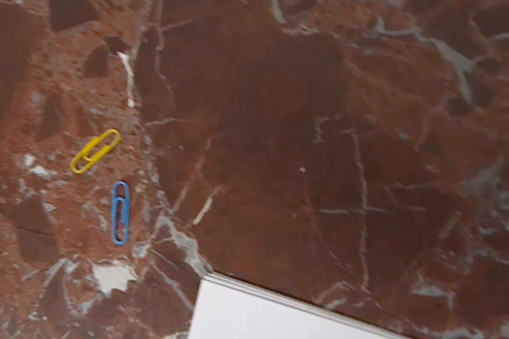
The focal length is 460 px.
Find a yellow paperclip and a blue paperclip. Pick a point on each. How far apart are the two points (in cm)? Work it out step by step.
Yellow paperclip: at (91, 153), depth: about 22.5 cm
Blue paperclip: at (123, 186), depth: about 22.1 cm
Gap across the image: about 2.3 cm
Depth gap = 22.5 - 22.1 = 0.4 cm
Distance = sqrt(gap across the image^2 + depth gap^2) = sqrt(2.3^2 + 0.4^2) = 2.3 cm
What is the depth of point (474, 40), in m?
0.198
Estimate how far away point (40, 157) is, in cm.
23.0
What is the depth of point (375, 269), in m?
0.197
